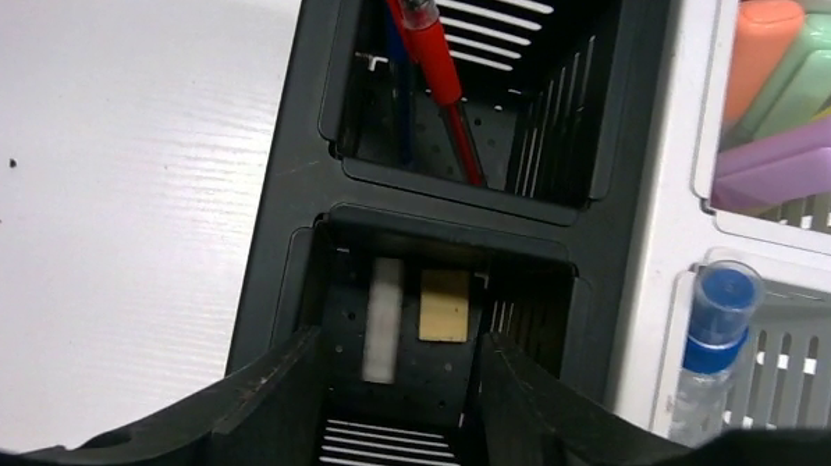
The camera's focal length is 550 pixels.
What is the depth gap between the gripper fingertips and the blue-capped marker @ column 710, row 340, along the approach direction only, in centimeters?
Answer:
about 0.9 cm
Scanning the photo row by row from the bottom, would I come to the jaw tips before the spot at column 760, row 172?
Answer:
yes
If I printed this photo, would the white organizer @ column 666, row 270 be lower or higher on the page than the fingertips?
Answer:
higher
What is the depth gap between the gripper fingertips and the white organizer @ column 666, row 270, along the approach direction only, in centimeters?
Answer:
about 2.1 cm
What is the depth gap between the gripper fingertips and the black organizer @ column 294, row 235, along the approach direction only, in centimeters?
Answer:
about 2.0 cm
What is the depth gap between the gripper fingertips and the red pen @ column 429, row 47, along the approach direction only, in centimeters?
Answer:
about 8.1 cm
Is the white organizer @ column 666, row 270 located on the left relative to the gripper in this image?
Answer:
no
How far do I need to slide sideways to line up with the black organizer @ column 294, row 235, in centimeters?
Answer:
2.9 cm to the left
